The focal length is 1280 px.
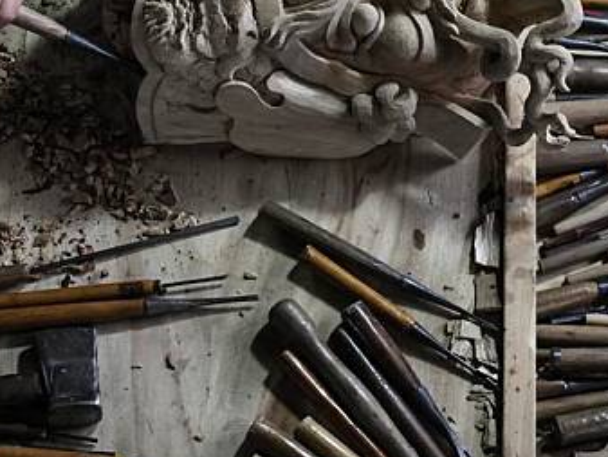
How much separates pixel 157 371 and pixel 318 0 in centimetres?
70

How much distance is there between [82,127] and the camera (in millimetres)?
2395

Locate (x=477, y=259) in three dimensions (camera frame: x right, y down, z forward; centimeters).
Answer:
(32, 6, 234)

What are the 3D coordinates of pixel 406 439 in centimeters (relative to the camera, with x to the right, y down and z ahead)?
(18, 37, 225)

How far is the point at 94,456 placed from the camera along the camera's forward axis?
7.13 ft

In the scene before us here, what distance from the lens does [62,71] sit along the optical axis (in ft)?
8.02

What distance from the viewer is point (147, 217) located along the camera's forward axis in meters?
2.36

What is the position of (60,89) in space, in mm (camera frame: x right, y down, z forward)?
(-456, -260, 2418)

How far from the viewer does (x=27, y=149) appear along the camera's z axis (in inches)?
93.9

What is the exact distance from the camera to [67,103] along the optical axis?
2.40 meters

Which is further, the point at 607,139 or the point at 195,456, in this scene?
the point at 607,139

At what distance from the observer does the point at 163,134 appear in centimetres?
236

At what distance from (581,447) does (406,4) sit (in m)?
0.89

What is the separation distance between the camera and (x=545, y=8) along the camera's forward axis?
7.14ft

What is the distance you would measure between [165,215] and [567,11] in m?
0.80

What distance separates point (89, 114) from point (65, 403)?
1.82ft

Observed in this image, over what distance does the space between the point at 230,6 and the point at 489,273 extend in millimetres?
672

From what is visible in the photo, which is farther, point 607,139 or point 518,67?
point 607,139

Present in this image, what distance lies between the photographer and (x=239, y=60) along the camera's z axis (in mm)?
2212

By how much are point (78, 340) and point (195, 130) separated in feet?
1.42
